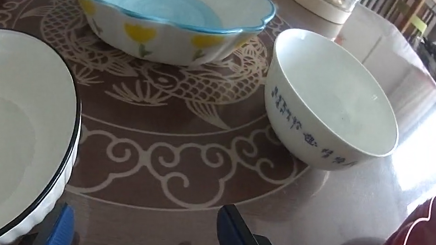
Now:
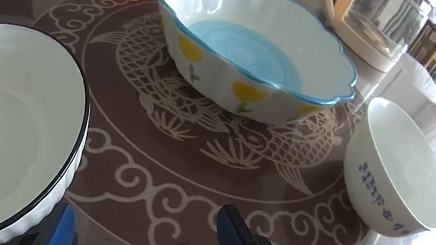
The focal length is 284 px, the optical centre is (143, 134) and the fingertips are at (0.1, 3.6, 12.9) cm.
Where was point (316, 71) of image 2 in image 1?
[237, 14]
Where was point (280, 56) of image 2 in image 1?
[204, 8]
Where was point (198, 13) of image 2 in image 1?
out of view
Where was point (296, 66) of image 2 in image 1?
[218, 14]
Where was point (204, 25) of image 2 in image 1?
out of view
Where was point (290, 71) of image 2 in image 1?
[212, 18]
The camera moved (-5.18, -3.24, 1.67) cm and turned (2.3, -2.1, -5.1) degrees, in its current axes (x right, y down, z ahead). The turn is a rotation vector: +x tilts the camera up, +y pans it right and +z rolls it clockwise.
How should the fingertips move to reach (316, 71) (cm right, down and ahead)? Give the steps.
Match in image 1: (237, 14)
Lens distortion: too large to triangulate
Estimated depth ≈ 21.6 cm
Right of the camera ≈ 15.6 cm
Down from the camera ≈ -5.7 cm
From the fingertips = (right, down, depth) − fingertips = (15.6, -5.7, 21.6) − (0.1, 3.6, 12.9) = (15.5, -9.3, 8.7) cm
Would the fingertips close on that exact spot? no
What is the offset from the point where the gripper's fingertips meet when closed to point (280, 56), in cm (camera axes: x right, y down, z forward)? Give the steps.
Match in image 1: (204, 8)
Lens distortion: too large to triangulate
Estimated depth ≈ 24.2 cm
Right of the camera ≈ 13.2 cm
Down from the camera ≈ -7.5 cm
From the fingertips = (right, down, depth) − fingertips = (13.2, -7.5, 24.2) − (0.1, 3.6, 12.9) = (13.1, -11.1, 11.3) cm
Would the fingertips close on that exact spot? no
